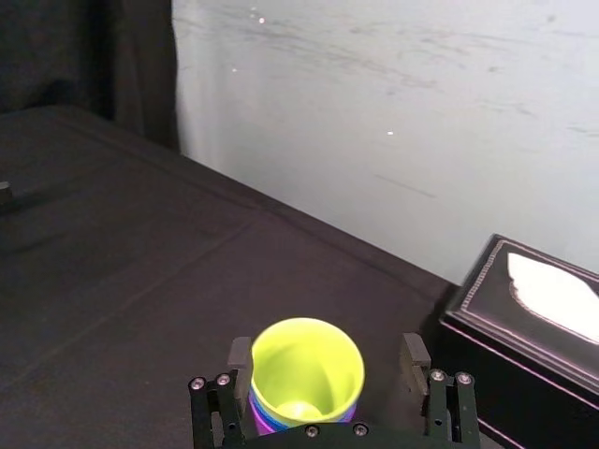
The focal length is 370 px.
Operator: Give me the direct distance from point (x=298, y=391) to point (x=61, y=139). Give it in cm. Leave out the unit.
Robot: 61.4
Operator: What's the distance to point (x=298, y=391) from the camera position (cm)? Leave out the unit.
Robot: 26.9
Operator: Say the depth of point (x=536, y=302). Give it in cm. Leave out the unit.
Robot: 26.2
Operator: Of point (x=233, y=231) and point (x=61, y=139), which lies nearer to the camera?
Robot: point (x=233, y=231)
